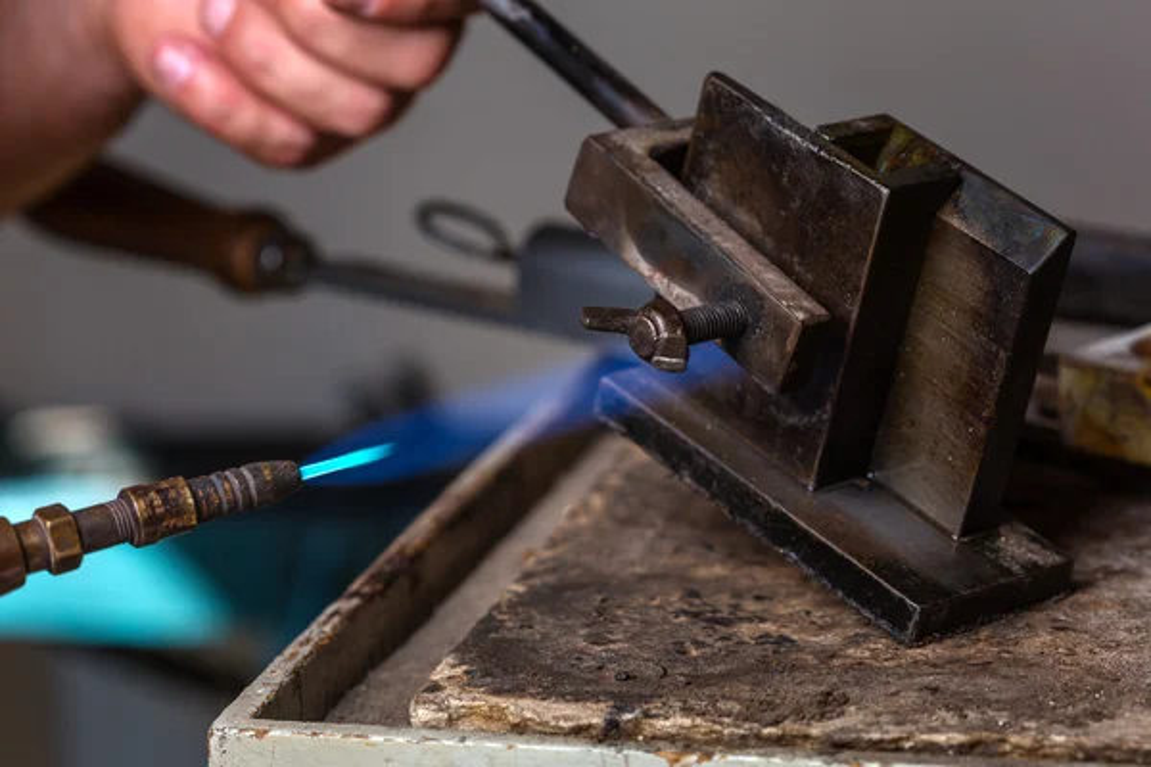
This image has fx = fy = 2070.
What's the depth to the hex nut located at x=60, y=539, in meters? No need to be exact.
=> The camera is 0.44 m from the hex nut located at x=60, y=539.
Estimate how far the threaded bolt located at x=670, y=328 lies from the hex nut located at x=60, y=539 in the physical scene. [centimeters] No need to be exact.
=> roughly 14 cm
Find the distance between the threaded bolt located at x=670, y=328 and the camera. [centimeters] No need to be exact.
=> It's about 47 cm away.
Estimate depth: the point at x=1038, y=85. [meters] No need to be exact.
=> Looks like 0.98 m.
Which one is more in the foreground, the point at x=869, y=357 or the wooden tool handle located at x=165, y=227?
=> The point at x=869, y=357, I think.
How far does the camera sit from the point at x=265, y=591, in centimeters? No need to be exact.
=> Maybe 95 cm.
